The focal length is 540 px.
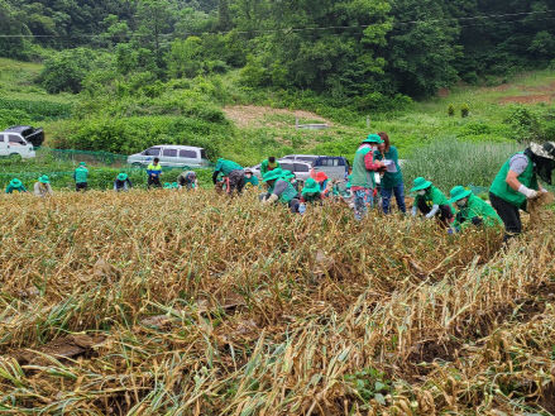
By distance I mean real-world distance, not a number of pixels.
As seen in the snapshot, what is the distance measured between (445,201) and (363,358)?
163 inches

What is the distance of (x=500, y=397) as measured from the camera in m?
2.29

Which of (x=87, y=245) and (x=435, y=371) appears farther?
(x=87, y=245)

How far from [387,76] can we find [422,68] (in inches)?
125

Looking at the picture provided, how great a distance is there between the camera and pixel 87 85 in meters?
34.2

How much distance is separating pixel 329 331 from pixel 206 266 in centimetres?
142

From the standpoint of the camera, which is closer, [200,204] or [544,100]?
[200,204]

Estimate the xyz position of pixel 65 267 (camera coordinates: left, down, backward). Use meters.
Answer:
(1.60, 0.45, -4.12)

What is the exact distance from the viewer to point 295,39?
4098cm

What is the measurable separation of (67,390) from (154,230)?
3020 millimetres

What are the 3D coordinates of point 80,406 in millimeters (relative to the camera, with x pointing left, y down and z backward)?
(810, 816, -2240)

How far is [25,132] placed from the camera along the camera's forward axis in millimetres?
24354

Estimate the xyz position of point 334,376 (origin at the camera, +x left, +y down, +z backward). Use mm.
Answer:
(-245, 721, -2310)

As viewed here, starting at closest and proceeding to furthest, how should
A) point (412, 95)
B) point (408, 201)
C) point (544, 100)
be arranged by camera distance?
point (408, 201)
point (544, 100)
point (412, 95)

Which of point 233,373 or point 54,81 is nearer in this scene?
point 233,373

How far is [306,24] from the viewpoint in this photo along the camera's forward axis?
41.1 metres

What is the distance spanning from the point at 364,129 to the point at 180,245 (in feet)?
94.0

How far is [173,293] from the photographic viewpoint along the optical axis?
12.1 ft

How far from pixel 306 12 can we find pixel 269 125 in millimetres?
15022

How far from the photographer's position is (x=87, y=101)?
29.0m

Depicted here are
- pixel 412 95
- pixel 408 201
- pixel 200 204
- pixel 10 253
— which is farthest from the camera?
pixel 412 95

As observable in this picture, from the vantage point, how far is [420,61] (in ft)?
136

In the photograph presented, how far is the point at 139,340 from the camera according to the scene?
2.92m
